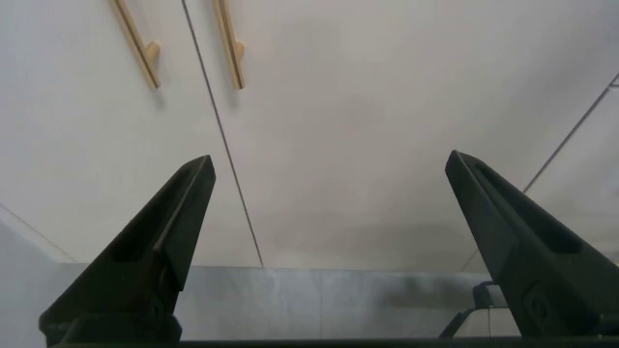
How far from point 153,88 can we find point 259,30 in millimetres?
105

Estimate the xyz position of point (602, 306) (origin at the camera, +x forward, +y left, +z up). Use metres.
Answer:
(0.062, -0.059, -0.026)

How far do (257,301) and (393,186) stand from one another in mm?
469

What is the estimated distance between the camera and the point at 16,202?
1.542 ft

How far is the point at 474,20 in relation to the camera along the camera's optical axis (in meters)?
0.244

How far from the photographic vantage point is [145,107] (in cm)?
32.2

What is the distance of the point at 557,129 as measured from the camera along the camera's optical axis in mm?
334

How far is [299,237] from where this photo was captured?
1.753ft

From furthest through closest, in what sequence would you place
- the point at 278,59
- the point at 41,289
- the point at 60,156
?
the point at 41,289
the point at 60,156
the point at 278,59

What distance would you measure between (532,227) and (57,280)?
33.22 inches

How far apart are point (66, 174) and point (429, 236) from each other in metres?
0.552

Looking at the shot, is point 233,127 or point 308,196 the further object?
point 308,196

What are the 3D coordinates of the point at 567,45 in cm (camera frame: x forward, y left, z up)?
(25.9, -21.6, 11.2)

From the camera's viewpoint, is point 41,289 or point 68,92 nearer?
point 68,92

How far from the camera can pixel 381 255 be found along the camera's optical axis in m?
0.585

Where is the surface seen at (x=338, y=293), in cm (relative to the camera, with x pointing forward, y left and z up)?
(72.1, -6.4, -26.8)

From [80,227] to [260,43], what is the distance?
484mm

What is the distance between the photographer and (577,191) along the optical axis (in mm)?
420

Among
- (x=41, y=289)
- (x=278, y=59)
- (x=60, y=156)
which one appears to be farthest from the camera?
(x=41, y=289)

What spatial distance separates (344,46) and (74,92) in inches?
10.68

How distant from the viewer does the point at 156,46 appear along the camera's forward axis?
264 millimetres

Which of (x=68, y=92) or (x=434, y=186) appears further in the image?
(x=434, y=186)

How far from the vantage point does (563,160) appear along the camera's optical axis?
0.373 m
